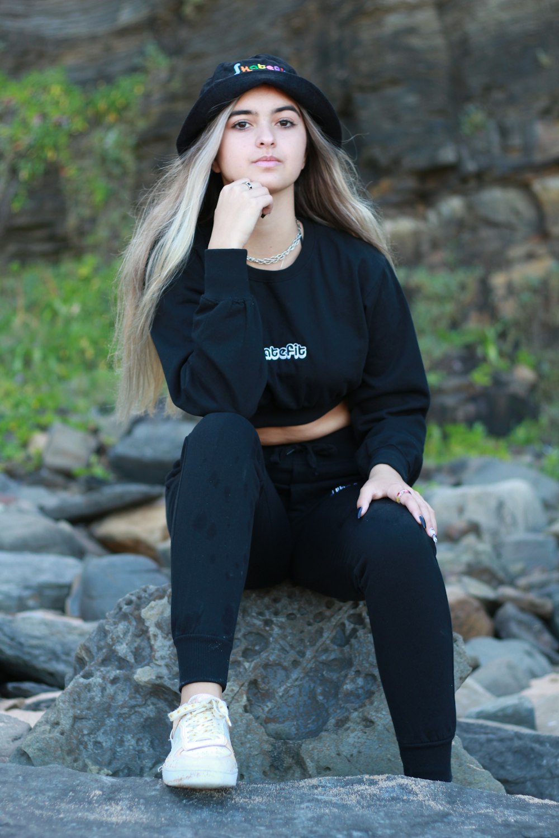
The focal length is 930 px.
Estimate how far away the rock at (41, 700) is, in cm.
325.4
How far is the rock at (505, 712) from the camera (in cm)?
324.4
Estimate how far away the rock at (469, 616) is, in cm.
476.2
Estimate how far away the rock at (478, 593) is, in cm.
511.7
